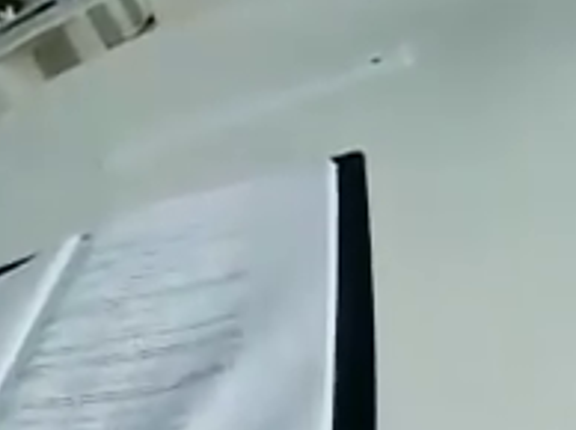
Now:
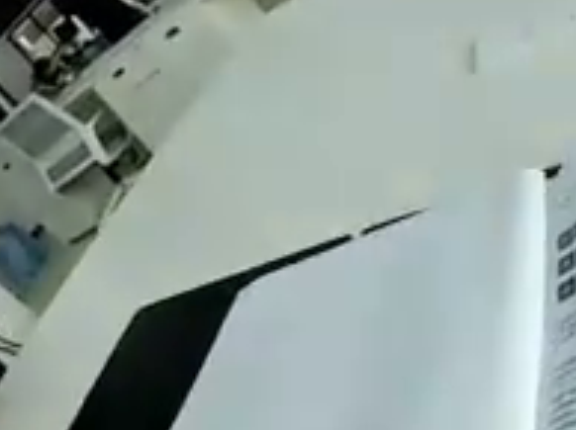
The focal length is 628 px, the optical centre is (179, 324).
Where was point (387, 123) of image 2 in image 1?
[39, 201]
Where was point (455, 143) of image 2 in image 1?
[63, 218]
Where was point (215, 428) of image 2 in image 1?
out of view
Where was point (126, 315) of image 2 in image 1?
out of view
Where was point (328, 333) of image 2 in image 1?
out of view
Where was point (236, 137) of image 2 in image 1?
out of view
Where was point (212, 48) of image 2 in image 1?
out of view
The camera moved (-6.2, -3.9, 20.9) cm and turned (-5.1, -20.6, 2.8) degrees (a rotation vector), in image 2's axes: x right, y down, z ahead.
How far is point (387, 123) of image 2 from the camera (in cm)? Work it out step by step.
Same point in image 1: (39, 201)
Lens distortion: too large to triangulate
Depth by eye ≈ 37.4 cm
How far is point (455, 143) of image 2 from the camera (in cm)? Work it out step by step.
Same point in image 1: (63, 218)
Lens distortion: too large to triangulate
Depth by eye ≈ 30.0 cm
